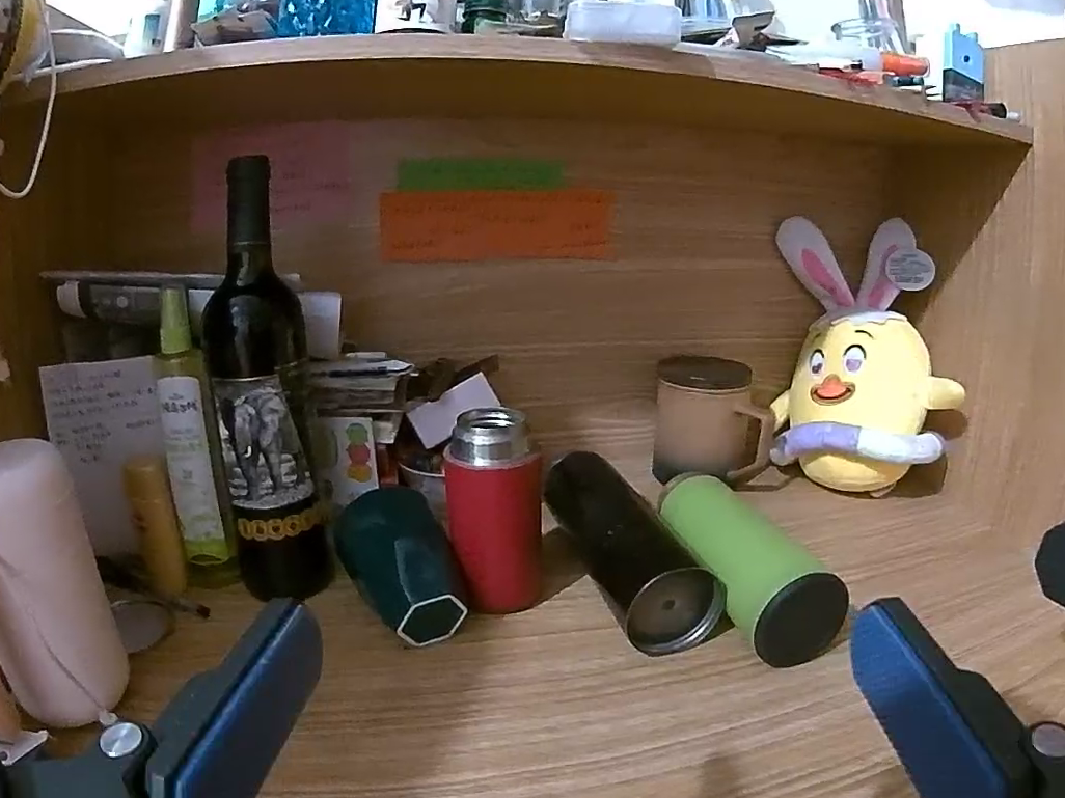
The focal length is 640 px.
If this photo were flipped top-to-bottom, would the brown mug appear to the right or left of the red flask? Right
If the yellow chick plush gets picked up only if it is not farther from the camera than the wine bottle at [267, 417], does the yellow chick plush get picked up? No
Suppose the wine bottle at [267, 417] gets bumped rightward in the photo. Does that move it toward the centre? Yes
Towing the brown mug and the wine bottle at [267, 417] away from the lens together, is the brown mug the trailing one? No
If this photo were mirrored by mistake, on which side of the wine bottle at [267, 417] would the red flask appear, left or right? Left
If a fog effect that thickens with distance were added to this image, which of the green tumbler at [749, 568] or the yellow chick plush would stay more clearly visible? The green tumbler
